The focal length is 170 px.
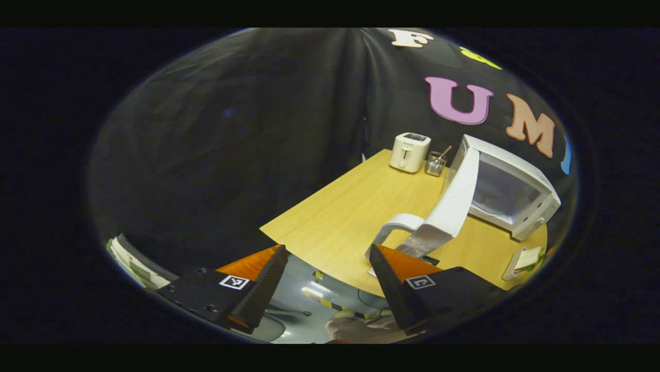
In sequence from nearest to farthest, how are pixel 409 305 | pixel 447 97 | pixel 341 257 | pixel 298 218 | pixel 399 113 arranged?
pixel 409 305
pixel 341 257
pixel 298 218
pixel 447 97
pixel 399 113

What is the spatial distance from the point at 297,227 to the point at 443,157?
2.210 ft

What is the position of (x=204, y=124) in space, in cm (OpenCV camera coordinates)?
(-34.1, -19.9, 32.2)

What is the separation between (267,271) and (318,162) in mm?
645

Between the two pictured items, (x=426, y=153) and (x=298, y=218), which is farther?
(x=426, y=153)

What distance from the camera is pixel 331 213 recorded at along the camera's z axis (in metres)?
0.410

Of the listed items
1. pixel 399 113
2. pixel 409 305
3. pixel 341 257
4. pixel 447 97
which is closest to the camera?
pixel 409 305

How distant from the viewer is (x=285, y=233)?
13.72 inches

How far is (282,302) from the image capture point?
0.696m

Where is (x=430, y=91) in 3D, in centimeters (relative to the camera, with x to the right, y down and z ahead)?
(45.2, -49.8, 51.1)

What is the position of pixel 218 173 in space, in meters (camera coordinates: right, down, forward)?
(-0.336, -0.054, 0.414)

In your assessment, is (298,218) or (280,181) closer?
(298,218)

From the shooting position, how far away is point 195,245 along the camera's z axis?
0.413 m

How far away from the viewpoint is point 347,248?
321mm

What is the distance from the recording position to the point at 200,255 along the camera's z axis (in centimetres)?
43.6

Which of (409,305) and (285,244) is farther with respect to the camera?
(285,244)

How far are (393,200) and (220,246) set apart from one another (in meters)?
0.650

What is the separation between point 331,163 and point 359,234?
53.6 cm

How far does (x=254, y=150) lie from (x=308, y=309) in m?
0.921

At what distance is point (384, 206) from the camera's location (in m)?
0.434

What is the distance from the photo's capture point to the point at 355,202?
0.448 metres

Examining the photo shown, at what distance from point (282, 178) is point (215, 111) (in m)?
0.376

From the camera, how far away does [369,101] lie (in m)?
0.715
